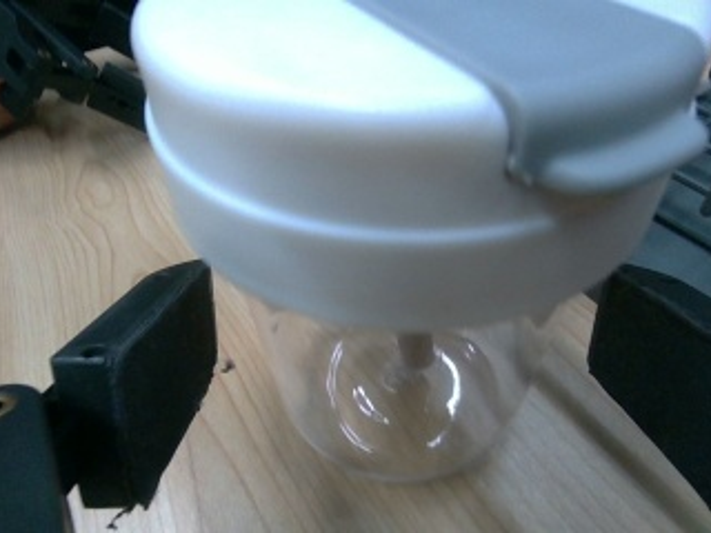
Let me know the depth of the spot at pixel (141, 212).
21.8 centimeters.

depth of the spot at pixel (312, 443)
14.0 centimeters.

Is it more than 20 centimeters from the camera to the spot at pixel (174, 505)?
No.

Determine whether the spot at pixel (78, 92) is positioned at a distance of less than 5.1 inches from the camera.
No.

